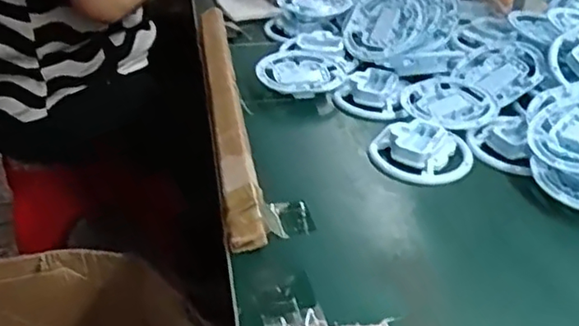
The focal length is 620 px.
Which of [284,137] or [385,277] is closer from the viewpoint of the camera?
[385,277]

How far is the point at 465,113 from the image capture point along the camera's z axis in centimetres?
69.8

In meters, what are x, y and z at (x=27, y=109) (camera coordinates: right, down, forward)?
(-0.420, -0.085, 0.988)

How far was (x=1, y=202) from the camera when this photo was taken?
1966 millimetres

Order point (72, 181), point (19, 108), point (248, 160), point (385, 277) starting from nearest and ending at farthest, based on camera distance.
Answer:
1. point (385, 277)
2. point (248, 160)
3. point (19, 108)
4. point (72, 181)

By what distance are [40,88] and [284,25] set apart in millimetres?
402

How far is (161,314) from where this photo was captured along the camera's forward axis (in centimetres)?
81.7

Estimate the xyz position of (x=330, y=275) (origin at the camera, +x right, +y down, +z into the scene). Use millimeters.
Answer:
(33, 90, 493)

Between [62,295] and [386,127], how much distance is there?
466mm

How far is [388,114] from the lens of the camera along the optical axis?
0.708 m

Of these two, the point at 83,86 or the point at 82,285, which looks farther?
the point at 83,86

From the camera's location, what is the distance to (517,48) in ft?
2.533

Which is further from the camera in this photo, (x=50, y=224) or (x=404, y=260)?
(x=50, y=224)

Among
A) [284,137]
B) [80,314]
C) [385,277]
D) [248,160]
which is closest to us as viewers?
[385,277]

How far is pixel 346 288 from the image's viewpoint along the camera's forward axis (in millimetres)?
479

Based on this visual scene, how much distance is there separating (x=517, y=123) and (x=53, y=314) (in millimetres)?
627

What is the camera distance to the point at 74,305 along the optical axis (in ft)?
2.663

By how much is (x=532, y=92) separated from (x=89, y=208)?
2.612ft

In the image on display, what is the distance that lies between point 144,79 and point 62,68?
5.97 inches

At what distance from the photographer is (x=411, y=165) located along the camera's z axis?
0.620 m

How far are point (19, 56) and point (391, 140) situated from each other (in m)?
0.645

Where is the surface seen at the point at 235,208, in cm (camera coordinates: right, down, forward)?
(-4.6, 3.9, 53.1)

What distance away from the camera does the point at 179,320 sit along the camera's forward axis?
82.0 centimetres
